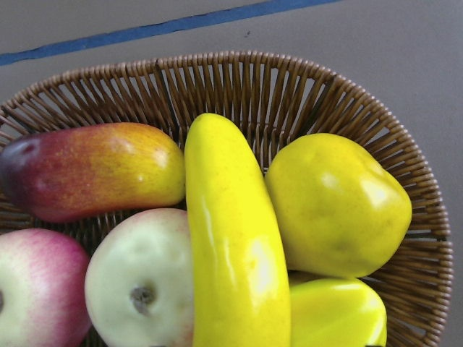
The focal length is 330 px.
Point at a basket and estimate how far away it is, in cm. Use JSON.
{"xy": [280, 97], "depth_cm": 21.3}
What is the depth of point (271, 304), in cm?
13.4
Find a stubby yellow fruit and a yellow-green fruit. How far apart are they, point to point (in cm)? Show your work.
Stubby yellow fruit: at (343, 210), depth ≈ 14.9 cm
Yellow-green fruit: at (335, 311), depth ≈ 16.0 cm
Difference across the image ≈ 5.0 cm
Depth difference = 16.0 − 14.9 = 1.1 cm
Distance = √(difference across the image² + depth difference²) = √(5.0² + 1.1²) = 5.1 cm
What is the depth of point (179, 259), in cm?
16.0
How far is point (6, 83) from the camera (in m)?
0.273
